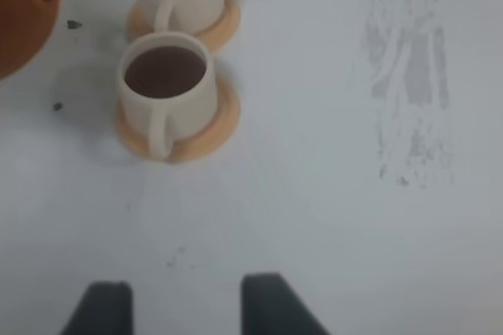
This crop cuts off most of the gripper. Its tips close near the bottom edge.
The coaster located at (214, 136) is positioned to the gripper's right.
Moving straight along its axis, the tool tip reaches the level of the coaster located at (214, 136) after 31cm.
